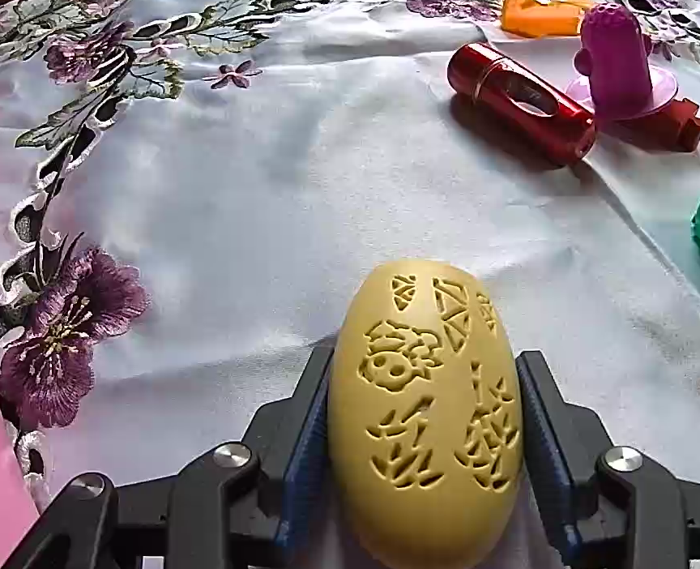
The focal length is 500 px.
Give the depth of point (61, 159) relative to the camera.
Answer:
About 0.190 meters
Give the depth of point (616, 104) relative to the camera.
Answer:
About 0.188 meters
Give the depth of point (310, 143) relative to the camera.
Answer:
About 0.185 meters
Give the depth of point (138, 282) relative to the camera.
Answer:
About 0.145 meters
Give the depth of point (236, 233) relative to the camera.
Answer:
About 0.158 meters
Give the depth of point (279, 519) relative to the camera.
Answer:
About 0.070 meters
